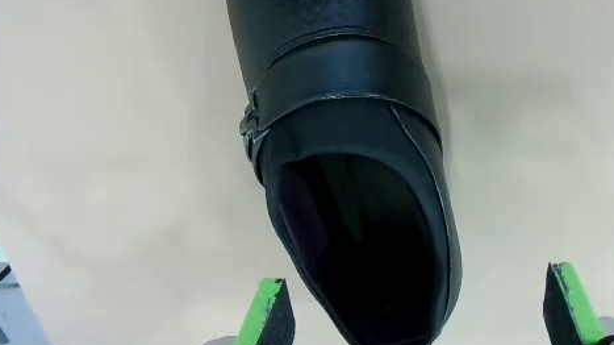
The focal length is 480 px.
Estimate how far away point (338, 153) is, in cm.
15.2
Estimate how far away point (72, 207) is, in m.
0.30
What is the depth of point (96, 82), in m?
0.27
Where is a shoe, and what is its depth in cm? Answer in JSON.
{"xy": [341, 127], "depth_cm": 15.3}
